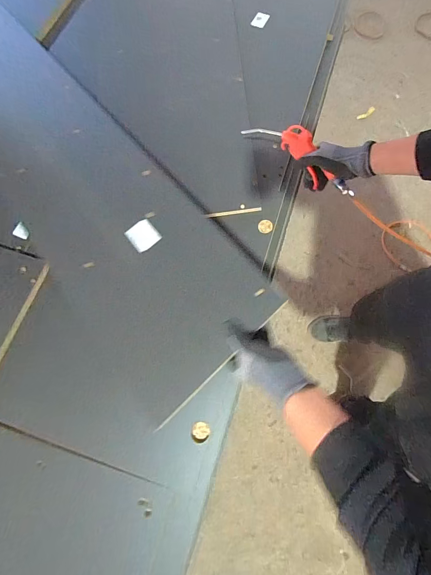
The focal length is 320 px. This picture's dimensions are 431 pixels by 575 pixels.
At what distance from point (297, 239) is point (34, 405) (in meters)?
1.101

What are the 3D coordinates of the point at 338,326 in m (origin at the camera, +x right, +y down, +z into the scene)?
(0.513, 0.144, 1.282)

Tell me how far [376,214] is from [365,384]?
77.6cm

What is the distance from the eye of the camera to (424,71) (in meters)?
1.447

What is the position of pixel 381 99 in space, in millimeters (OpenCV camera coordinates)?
(923, -1048, 1468)

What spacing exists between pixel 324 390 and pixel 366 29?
6.714ft

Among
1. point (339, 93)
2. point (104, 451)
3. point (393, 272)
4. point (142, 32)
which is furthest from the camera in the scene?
point (339, 93)

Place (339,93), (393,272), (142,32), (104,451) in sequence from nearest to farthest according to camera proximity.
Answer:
1. (104,451)
2. (142,32)
3. (393,272)
4. (339,93)

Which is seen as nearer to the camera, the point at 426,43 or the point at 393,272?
the point at 393,272

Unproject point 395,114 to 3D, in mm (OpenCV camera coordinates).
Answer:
(984, -945, 1445)

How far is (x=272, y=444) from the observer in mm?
1353

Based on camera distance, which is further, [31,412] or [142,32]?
[142,32]

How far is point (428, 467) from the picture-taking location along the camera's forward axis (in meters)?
0.575

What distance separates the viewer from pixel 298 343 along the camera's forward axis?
4.506 ft

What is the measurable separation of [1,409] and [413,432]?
0.800 meters

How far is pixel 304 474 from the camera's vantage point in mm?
1303

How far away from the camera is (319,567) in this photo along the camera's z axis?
126.3 centimetres

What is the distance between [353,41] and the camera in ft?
5.050

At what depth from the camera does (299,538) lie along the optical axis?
4.205 ft

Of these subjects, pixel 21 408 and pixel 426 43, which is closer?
pixel 21 408

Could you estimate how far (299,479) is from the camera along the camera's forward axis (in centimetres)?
130.6

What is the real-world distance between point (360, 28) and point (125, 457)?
231.8 cm

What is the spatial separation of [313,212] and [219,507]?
1228mm
